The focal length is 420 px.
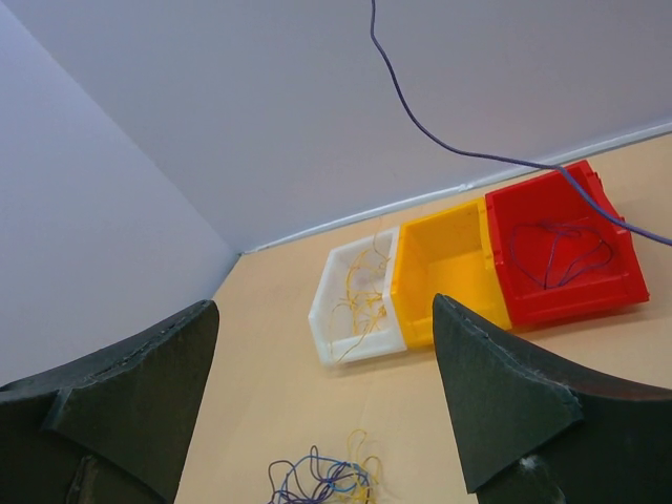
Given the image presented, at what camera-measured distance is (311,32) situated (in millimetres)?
635

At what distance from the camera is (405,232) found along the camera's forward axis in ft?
1.862

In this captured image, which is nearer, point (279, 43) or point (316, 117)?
point (279, 43)

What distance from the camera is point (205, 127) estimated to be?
32.80 inches

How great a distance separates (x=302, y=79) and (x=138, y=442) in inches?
27.20

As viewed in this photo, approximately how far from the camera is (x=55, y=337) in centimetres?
72.8

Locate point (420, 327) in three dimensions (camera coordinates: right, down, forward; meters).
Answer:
(0.094, 0.082, 0.474)

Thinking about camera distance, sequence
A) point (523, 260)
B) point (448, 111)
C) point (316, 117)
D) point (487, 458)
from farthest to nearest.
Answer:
point (316, 117) > point (448, 111) > point (523, 260) > point (487, 458)

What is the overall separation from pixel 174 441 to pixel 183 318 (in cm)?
3.3

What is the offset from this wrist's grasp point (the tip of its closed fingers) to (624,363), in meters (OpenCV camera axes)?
(0.259, 0.077, 0.215)

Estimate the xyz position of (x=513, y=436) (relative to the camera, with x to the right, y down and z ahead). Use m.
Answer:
(0.035, 0.036, 0.081)

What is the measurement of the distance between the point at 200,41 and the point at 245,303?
0.488 m

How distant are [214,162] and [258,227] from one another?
0.187 metres

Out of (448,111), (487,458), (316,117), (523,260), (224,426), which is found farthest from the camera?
(316,117)

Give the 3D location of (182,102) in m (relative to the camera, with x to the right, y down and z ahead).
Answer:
(-0.305, -0.299, 0.807)

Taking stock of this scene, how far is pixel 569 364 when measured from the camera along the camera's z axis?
0.087 m

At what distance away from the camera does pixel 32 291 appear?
28.11 inches

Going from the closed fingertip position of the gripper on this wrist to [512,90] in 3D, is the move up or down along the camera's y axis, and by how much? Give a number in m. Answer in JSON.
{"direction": "up", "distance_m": 0.260}

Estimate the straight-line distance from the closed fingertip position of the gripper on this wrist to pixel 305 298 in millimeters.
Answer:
594

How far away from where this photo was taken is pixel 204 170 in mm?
919

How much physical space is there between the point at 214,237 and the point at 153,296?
222 mm

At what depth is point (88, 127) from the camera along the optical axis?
84.5cm

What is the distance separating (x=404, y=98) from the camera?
66.3cm

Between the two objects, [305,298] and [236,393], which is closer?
[236,393]

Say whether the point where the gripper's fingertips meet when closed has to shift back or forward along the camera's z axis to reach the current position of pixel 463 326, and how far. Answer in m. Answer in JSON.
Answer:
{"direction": "back", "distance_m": 0.034}

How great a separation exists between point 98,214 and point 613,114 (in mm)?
914

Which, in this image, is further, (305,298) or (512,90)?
(305,298)
